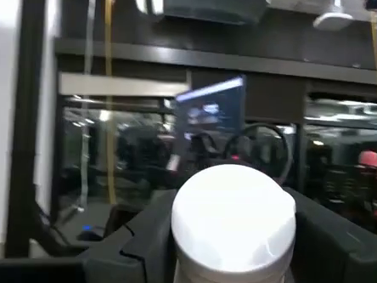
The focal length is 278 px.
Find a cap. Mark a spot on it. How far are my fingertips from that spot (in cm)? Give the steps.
Where the fingertips would meet: pixel (230, 200), depth: about 10.9 cm
Cap: pixel (233, 223), depth: about 8.6 cm
Forward = object depth - fingertip depth = 8.6 - 10.9 = -2.3 cm
Right of the fingertips: about -0.1 cm
Down from the fingertips: about 0.3 cm
Straight-line distance = sqrt(forward^2 + right^2 + down^2) = sqrt((-2.3)^2 + (-0.1)^2 + 0.3^2) = 2.3 cm
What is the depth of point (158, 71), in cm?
324.1
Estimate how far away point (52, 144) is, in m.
3.29
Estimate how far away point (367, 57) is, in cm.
345.4
